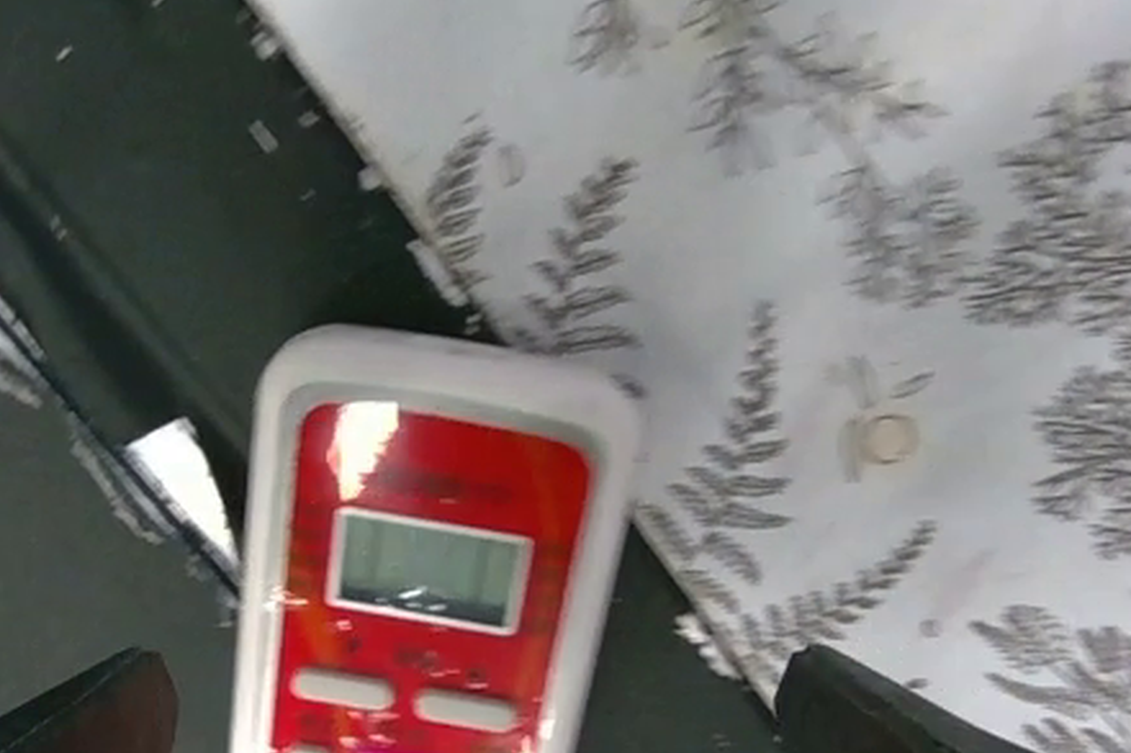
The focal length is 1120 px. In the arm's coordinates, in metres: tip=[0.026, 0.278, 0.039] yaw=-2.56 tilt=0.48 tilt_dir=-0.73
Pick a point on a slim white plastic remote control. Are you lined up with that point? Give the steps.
Slim white plastic remote control: at (443, 448)
Going straight down, the gripper lands at: (490, 618)
Gap right in the image ≈ -0.006 m
Gap up in the image ≈ 0.025 m
Image right, in the arm's axes = (cos(yaw), sin(yaw)) = (cos(-2.56), sin(-2.56)) = (-0.836, -0.549)
Image up, in the arm's axes = (-sin(yaw), cos(yaw)) = (0.549, -0.836)
Move = gap right * image right + gap up * image up = -0.006 * (-0.836, -0.549) + 0.025 * (0.549, -0.836) = (0.019, -0.018) m
New position = tip + move = (0.026, 0.278) + (0.019, -0.018) = (0.045, 0.260) m
Distance to move = sqrt(0.019^2 + (-0.018)^2) = 0.026 m
Lined up (within 0.02 m)? 0.026 >= 0.02, so no
